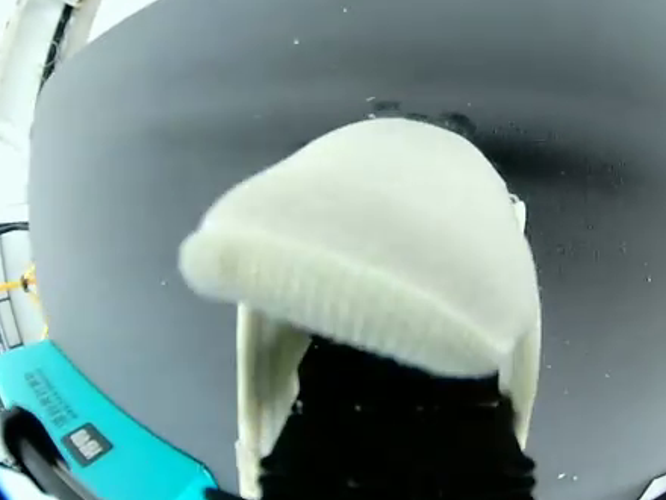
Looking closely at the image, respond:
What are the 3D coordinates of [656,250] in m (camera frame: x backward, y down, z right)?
(-0.100, 0.009, 0.161)

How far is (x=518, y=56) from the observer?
0.109m

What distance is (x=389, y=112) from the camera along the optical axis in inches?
5.29

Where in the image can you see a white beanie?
(373, 252)

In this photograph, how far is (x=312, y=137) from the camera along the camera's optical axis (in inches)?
5.84

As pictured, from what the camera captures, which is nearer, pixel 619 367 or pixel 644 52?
pixel 644 52

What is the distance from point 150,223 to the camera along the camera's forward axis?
0.647 ft

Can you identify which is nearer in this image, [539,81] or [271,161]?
[539,81]

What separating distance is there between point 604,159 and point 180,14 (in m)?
0.287

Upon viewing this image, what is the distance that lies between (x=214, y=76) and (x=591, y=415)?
1.004ft

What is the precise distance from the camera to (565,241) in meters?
0.118

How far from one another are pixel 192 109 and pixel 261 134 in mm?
58

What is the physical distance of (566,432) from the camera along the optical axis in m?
0.132

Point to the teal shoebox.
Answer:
[70,428]

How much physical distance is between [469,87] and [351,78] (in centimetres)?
5.7

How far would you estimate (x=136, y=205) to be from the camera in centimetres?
20.1

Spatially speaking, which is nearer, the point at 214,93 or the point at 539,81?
the point at 539,81

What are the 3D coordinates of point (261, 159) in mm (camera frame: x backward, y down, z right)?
(-159, -45, -39)

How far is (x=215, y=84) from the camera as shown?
6.44 inches
